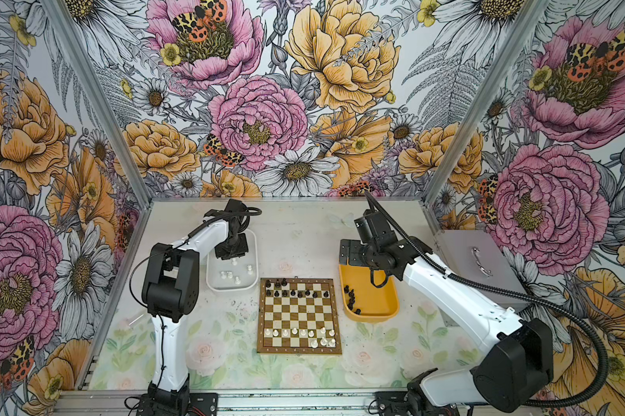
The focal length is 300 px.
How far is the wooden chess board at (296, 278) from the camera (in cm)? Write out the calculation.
Actual size ≈ 23.2 cm
Opposite edges: (261, 278), (331, 277)
Size in the image = √((331 − 261)² + (278 − 277)²) = 70 px
Depth = focal length × actual size / size in the image = 300 × 23.2 / 70 = 99.4 cm
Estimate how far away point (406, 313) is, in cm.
92.9
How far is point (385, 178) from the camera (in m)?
1.223
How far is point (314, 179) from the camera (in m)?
1.221
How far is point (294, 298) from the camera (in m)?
0.940
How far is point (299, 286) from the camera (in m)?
0.973
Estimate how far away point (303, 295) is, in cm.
94.5
